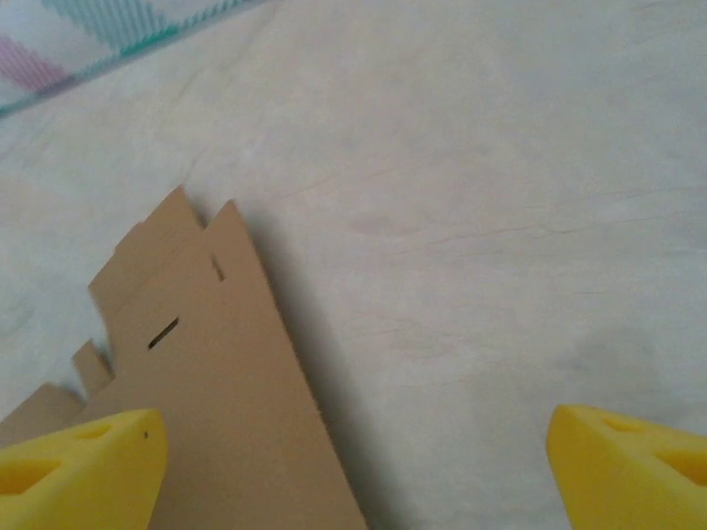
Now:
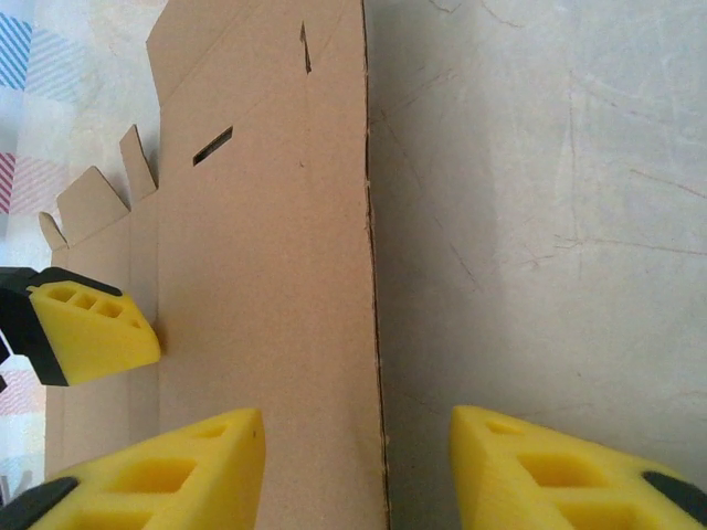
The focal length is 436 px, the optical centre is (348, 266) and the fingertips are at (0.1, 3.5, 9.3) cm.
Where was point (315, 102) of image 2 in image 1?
[233, 292]
